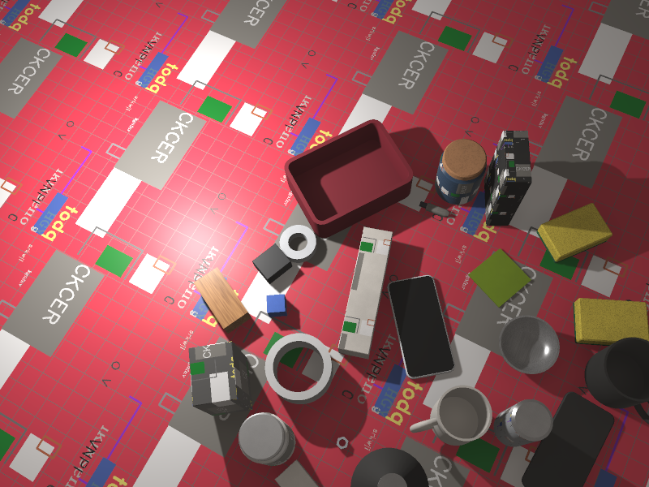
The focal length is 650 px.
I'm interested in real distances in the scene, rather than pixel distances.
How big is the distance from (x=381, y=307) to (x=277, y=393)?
0.708 ft

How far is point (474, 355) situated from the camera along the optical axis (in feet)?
3.30

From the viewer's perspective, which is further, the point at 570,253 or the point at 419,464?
the point at 570,253

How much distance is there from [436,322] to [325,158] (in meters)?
0.34

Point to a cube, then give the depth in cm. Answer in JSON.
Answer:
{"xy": [277, 305], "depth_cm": 102.4}

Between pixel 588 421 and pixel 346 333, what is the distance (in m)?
0.38

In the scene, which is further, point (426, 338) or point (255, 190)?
point (255, 190)

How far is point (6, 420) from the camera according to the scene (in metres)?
1.01

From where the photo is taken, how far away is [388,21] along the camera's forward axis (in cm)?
123.6

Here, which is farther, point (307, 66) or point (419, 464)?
point (307, 66)

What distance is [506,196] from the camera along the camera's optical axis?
3.189 feet

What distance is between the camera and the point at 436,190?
109.6 centimetres

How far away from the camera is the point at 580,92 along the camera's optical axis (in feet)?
3.80

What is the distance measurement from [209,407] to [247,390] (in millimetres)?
79

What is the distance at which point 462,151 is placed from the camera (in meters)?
1.01

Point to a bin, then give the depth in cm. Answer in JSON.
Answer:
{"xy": [349, 178], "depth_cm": 112.2}

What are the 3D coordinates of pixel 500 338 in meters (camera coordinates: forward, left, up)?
(0.985, -0.266, -0.144)

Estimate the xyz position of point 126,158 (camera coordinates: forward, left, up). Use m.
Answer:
(1.165, 0.355, 0.152)

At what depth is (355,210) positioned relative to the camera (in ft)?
3.43
